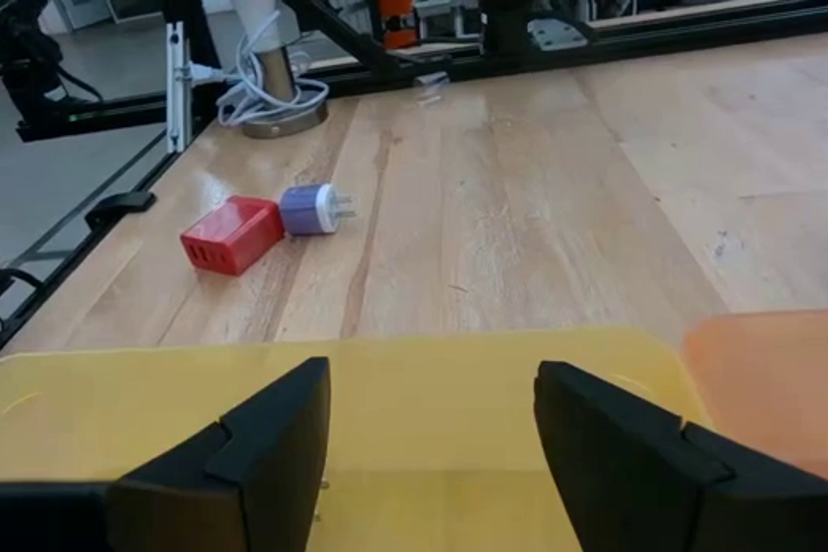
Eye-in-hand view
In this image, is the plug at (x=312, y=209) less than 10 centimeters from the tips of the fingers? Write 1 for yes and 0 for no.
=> 0
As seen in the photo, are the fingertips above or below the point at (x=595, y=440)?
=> above
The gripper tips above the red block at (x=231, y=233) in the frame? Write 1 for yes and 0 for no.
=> 0
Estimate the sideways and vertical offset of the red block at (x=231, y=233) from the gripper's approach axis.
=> 10.9 centimeters left, then 2.7 centimeters down
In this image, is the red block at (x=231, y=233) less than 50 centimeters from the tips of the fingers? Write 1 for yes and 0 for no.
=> 1
